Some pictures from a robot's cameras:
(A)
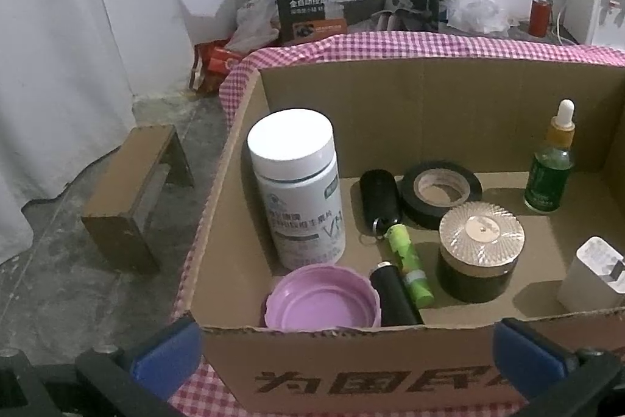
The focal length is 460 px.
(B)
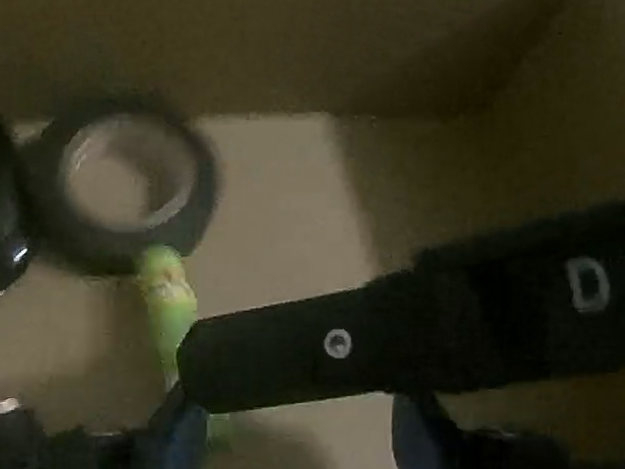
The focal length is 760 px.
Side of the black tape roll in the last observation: left.
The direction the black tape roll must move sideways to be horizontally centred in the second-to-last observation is left.
